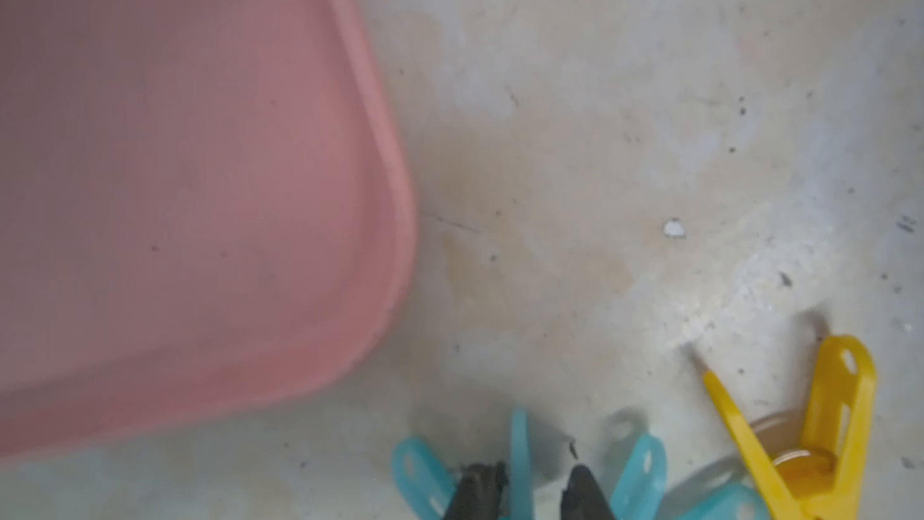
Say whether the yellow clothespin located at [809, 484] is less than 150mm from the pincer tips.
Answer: Yes.
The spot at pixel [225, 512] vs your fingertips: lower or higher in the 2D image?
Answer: In the 2D image, the spot at pixel [225, 512] appears lower than the fingertips.
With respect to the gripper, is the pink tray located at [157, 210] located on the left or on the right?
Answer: Confirmed: left.
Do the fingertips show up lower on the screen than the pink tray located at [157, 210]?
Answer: Yes.
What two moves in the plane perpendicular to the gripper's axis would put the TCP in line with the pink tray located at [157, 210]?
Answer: It's 69mm left and 55mm up in the gripper's frame.
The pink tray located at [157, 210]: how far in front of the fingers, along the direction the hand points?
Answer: Around 13mm forward.
